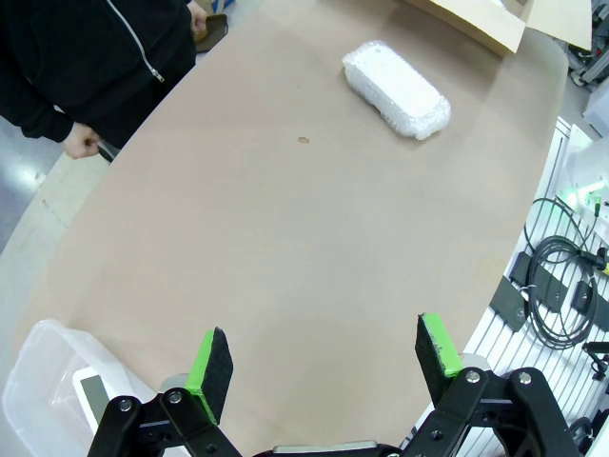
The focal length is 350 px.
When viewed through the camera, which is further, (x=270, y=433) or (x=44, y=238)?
(x=44, y=238)

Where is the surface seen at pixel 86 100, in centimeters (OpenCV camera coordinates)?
(-38.4, -23.4, 49.2)

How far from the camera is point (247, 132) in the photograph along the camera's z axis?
1.630 ft

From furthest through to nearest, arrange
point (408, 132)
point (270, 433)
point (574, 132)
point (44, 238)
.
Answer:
point (44, 238)
point (574, 132)
point (408, 132)
point (270, 433)

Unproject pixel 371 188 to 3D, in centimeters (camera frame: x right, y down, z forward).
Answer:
(9.6, -6.3, 47.7)

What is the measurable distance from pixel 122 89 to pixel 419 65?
52.8 centimetres

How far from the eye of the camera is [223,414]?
1.357 feet

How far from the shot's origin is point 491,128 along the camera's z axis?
0.499 meters

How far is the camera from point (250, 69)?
522 millimetres

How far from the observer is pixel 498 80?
0.520m

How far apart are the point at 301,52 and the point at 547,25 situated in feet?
1.514

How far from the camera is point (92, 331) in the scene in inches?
17.14

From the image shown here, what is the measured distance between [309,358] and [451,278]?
22.4 cm

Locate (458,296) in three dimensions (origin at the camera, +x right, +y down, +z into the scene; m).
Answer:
(0.217, 0.089, 0.444)

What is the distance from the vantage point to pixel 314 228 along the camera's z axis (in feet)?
1.527

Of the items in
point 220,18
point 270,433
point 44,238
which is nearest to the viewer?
point 270,433

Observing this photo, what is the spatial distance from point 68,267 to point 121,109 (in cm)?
30.9

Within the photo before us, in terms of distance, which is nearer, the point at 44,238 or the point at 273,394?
the point at 273,394

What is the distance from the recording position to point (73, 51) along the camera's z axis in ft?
1.337

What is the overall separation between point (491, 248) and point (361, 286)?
20.7 cm

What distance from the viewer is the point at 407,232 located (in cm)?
46.3

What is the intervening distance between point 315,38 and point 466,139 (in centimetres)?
30.8
